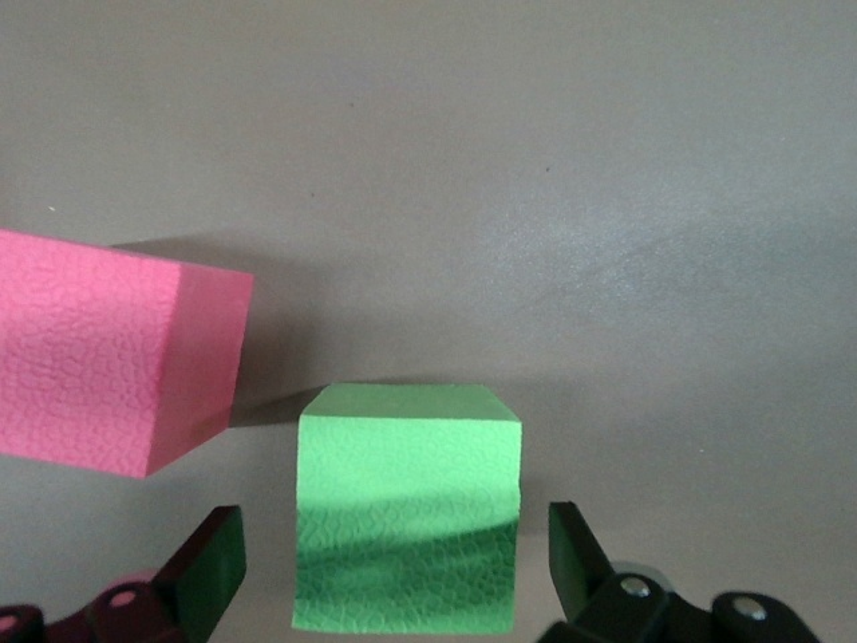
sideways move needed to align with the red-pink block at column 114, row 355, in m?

About 0.075 m to the left.

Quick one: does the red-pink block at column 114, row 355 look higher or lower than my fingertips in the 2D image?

The red-pink block at column 114, row 355 is higher in the 2D image.

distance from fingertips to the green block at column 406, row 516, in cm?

2.5 cm from the fingertips.

